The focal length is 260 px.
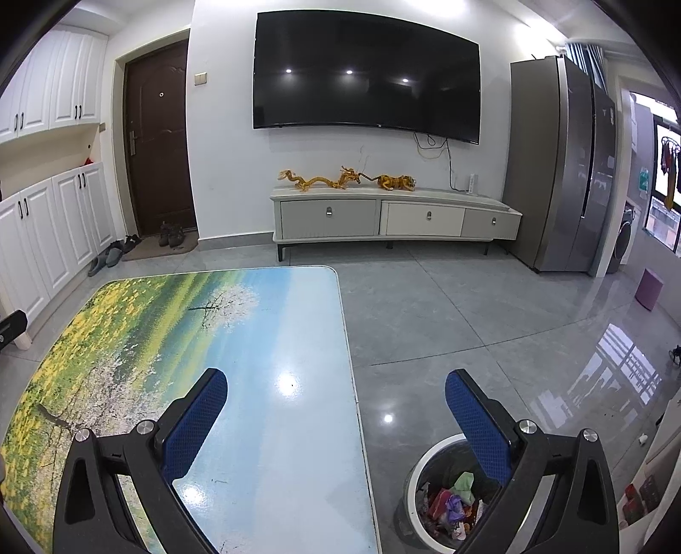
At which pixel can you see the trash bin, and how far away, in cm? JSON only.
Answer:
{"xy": [410, 481], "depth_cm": 33.6}

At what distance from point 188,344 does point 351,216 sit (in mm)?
1313

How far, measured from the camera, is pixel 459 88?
123.6cm

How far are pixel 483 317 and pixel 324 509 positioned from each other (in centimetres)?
121.8

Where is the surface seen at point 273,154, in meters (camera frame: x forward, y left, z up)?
(1.471, 0.405, 0.912)

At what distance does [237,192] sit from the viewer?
157.7 centimetres

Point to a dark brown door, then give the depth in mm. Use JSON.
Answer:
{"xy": [157, 144], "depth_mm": 1688}

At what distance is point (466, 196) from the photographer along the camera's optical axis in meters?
1.650

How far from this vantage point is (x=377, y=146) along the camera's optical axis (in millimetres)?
1520

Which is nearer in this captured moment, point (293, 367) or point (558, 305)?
point (293, 367)

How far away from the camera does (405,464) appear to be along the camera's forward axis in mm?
587

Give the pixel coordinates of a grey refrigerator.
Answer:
[561, 170]

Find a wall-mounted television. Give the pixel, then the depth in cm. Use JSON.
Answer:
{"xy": [365, 72], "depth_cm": 116.7}

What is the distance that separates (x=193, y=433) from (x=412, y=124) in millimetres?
1851

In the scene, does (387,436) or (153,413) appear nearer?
(153,413)

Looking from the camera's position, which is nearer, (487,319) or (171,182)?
(487,319)

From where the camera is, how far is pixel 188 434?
69 millimetres

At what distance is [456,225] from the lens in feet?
5.263

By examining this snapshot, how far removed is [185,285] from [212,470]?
370 millimetres

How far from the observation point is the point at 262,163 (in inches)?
58.80

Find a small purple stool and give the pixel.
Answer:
(649, 287)

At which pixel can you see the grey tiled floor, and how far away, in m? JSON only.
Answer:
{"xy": [468, 320], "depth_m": 1.123}

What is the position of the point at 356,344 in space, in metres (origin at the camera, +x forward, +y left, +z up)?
(0.993, -0.077, -0.180)
